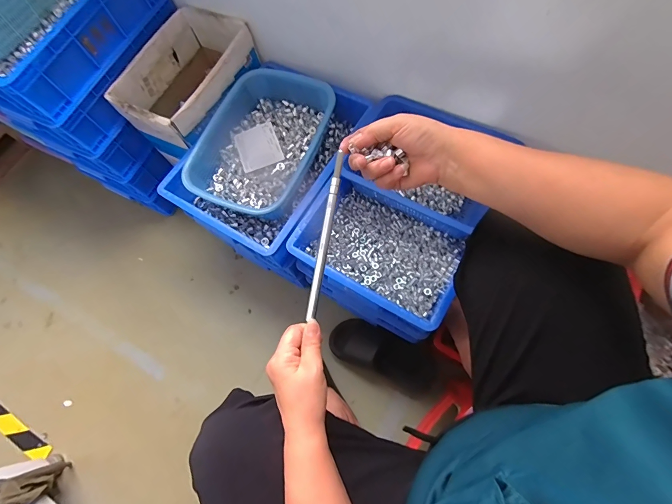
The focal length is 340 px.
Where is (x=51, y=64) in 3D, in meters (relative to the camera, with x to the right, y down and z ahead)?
(-0.537, -0.353, 0.621)

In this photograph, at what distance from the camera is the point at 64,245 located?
1.05 meters

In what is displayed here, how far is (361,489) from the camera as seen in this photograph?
0.40 meters

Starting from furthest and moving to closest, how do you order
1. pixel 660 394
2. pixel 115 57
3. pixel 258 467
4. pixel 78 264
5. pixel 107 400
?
1. pixel 78 264
2. pixel 107 400
3. pixel 115 57
4. pixel 258 467
5. pixel 660 394

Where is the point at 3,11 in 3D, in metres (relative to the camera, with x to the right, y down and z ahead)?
(-0.562, -0.407, 0.552)

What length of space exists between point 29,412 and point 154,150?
75.0 centimetres

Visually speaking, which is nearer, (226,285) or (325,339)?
(325,339)

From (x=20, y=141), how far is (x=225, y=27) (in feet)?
3.15

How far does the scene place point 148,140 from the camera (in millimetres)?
849

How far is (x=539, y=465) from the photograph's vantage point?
0.776 feet

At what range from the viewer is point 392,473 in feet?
1.40

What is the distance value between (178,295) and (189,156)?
0.43 metres

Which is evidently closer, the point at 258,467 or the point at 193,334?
the point at 258,467

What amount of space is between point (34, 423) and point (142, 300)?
1.260 feet

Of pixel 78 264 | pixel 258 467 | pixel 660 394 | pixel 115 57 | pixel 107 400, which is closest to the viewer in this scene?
pixel 660 394

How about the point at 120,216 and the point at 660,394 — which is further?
the point at 120,216

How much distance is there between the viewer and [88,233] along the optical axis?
105.7 cm

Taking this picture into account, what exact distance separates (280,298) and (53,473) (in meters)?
0.64

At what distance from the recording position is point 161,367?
87.9 cm

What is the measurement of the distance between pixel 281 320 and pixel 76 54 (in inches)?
28.74

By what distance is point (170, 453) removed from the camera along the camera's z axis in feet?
2.61

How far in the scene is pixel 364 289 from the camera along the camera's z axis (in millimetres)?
601

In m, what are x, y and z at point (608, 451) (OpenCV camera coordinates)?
(0.159, 0.116, 0.206)
